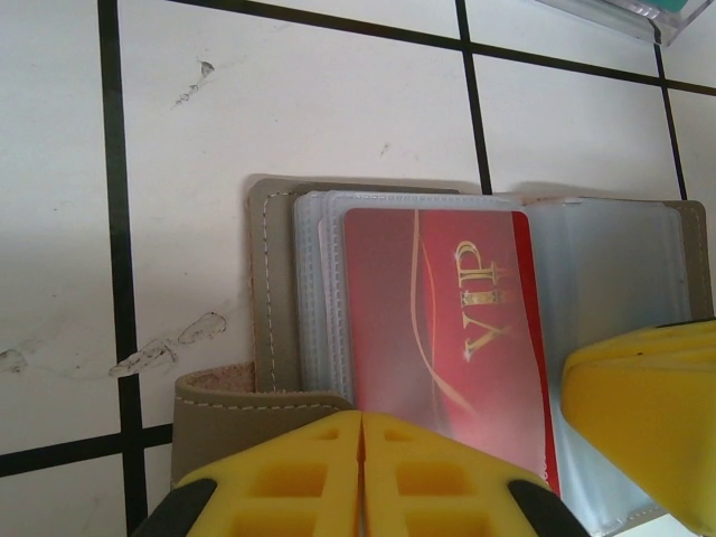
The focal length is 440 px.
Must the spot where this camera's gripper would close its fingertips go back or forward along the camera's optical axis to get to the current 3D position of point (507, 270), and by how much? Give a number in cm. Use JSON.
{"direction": "forward", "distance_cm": 2.4}

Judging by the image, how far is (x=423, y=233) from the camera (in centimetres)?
10.9

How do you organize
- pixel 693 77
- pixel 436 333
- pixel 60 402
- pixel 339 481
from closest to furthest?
1. pixel 339 481
2. pixel 60 402
3. pixel 436 333
4. pixel 693 77

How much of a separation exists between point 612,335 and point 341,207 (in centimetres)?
9.3

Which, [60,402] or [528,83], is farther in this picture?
[528,83]

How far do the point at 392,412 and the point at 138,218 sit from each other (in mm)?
70

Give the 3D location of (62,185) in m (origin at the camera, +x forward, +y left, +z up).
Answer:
(0.089, 0.060, 0.018)

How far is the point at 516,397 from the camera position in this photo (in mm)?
113

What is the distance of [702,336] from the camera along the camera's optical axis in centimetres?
11.2

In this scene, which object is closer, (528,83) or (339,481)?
(339,481)

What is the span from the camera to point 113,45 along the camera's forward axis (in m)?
0.097

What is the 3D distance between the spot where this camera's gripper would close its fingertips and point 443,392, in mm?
23

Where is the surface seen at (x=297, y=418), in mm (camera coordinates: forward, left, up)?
(85, 11, -29)

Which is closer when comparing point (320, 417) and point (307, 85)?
point (320, 417)

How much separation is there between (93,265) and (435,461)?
0.250ft

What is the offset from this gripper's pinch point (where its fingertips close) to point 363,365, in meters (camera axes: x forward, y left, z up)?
(0.005, 0.000, 0.013)

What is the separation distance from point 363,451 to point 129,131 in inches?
3.24

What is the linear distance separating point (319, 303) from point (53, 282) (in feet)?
0.175

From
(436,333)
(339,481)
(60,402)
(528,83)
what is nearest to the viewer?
(339,481)

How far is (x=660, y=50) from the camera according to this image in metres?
0.181

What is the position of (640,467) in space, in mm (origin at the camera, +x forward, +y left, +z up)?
(94, -61, -42)

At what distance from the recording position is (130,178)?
0.310 feet

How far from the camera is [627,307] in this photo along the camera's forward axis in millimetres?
137

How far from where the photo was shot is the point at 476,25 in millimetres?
141

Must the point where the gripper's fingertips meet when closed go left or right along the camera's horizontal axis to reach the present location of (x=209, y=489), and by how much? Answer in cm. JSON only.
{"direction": "left", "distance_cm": 2.2}

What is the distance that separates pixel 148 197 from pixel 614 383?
0.368ft

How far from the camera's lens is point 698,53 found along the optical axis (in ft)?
0.631
